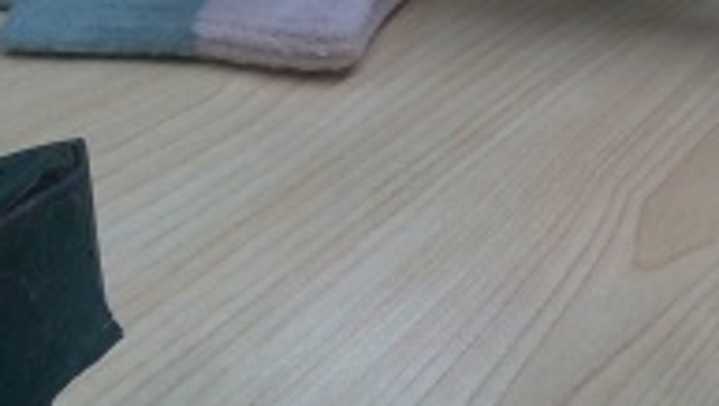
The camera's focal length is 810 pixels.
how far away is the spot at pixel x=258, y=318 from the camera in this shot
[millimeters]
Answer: 173 mm.
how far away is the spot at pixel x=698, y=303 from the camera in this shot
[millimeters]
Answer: 172 mm.
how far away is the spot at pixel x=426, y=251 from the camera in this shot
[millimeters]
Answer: 187 mm.
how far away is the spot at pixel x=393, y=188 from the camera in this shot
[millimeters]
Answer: 204 mm.
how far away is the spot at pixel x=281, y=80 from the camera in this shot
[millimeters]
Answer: 244 mm.
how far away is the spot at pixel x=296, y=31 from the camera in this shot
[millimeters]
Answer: 242 mm.
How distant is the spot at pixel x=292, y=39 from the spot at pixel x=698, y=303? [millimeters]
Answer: 137 mm.
